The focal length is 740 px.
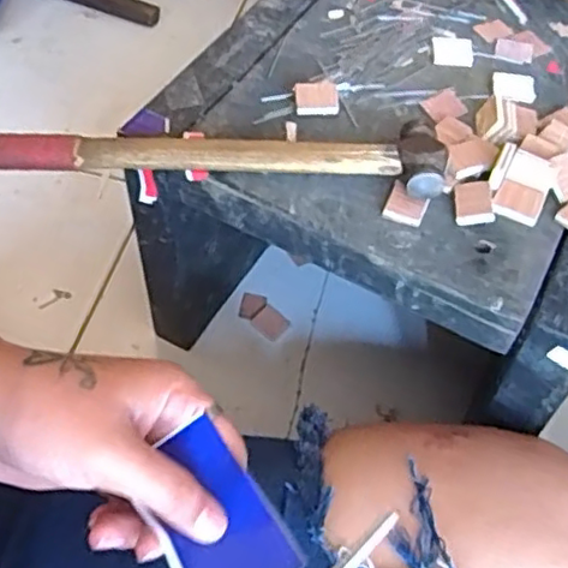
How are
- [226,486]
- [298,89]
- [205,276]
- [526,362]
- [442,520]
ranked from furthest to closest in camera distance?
1. [205,276]
2. [298,89]
3. [526,362]
4. [442,520]
5. [226,486]

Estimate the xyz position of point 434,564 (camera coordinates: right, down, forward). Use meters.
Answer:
(0.063, 0.119, 0.313)

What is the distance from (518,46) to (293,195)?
0.202m

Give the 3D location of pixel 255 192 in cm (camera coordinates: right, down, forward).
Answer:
(-1.5, -4.8, 38.5)

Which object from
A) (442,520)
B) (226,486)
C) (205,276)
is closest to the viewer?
(226,486)

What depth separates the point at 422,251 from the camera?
0.369 meters

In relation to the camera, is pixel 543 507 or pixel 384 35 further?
pixel 384 35

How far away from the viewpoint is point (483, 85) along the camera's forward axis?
44.9 centimetres

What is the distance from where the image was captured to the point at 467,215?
37.8cm

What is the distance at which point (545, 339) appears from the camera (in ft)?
1.152

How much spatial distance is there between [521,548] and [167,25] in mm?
653

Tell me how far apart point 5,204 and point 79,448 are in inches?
16.77

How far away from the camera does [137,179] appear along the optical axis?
0.427 metres

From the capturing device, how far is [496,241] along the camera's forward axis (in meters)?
0.376

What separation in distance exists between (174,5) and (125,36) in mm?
70

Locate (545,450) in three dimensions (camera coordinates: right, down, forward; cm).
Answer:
(13.7, 8.8, 38.6)

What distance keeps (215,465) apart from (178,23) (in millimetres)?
619

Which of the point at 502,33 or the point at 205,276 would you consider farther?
the point at 205,276

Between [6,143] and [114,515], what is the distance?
0.201m

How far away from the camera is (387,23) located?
479 millimetres

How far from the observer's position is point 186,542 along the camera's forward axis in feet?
0.932

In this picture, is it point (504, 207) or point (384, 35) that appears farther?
point (384, 35)

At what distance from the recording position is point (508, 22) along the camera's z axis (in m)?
0.493
